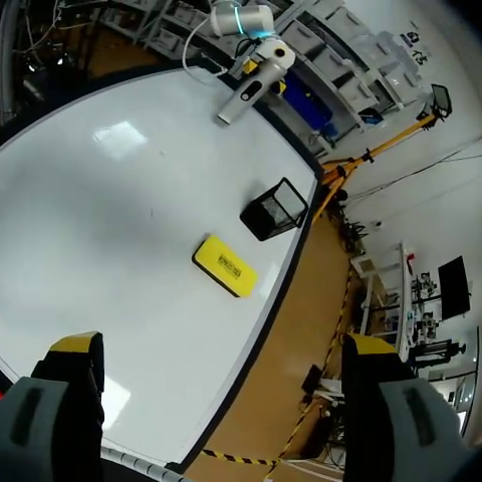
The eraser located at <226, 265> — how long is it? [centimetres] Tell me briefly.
My estimate is 11.6 cm.
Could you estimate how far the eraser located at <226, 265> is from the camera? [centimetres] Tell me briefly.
Close to 33.6 cm.
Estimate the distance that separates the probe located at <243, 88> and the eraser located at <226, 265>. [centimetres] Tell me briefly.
Looks like 34.8 cm.
